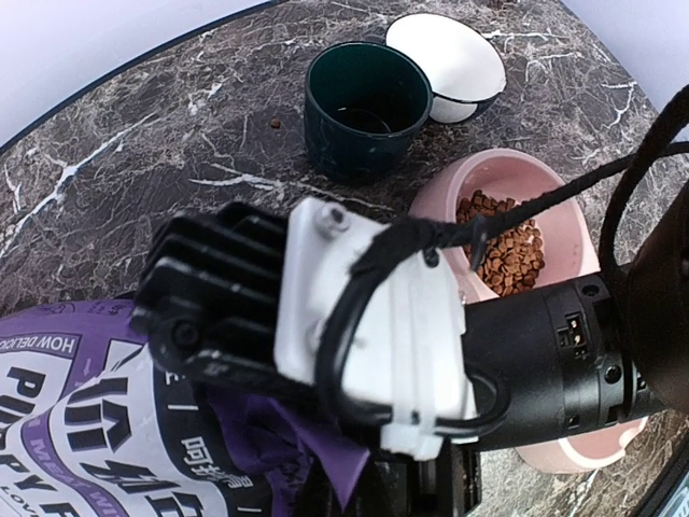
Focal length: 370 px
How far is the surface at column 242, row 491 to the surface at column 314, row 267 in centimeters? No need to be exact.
The surface at column 242, row 491 and the surface at column 314, row 267 are 8 cm apart.

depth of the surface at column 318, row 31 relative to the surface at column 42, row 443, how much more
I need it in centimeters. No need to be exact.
The depth gap between the surface at column 42, row 443 and the farther surface at column 318, row 31 is 26 cm.

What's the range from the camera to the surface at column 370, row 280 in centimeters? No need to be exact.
The depth of the surface at column 370, row 280 is 7 cm.

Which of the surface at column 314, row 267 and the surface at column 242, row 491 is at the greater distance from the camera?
Comparing the surface at column 242, row 491 and the surface at column 314, row 267, the more distant object is the surface at column 242, row 491.

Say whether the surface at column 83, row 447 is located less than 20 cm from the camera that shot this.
Yes

